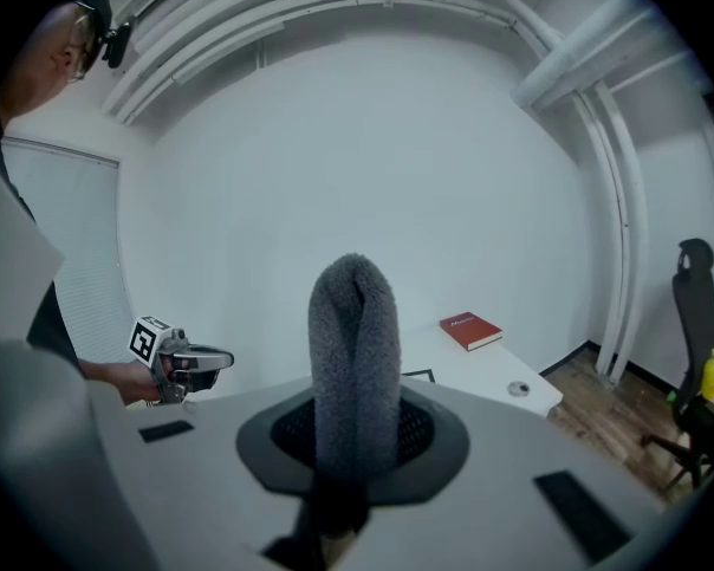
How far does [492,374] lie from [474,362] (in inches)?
3.21

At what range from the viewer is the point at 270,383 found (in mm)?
908

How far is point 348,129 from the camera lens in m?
0.704

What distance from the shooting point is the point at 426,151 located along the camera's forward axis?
0.710m

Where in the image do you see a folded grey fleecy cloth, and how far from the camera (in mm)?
(355, 350), 70 mm

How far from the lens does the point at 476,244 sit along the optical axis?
76.8cm

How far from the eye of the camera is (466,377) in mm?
474

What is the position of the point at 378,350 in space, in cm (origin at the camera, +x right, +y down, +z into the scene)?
(0.8, 2.5, 6.6)

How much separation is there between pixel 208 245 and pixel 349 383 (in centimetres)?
114.0

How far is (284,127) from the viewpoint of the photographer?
702 mm

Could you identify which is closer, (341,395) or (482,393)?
(341,395)

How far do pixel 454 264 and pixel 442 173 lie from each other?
1.463ft

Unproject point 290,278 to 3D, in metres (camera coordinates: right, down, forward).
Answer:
(-0.319, -0.034, 0.821)

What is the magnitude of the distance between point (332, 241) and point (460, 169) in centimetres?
72.7

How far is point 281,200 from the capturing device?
0.772 meters

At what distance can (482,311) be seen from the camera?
818mm

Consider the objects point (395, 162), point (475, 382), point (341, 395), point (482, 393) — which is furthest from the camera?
point (395, 162)
